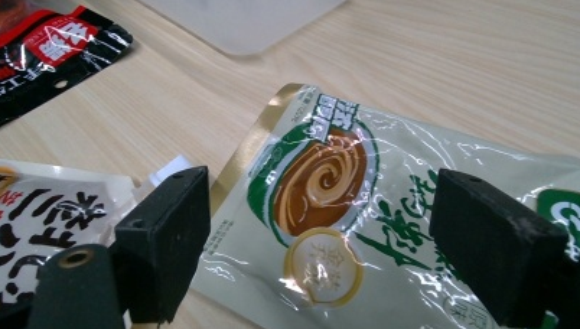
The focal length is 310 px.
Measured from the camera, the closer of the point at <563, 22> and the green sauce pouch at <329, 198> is the green sauce pouch at <329, 198>.
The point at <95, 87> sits 20 cm from the camera.
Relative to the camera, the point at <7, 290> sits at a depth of 11 cm.
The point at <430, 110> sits 18 cm from the camera.
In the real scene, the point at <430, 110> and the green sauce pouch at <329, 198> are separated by 9 cm, point to point.
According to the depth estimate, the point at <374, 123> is 15 cm from the camera.
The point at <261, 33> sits 20 cm from the camera.
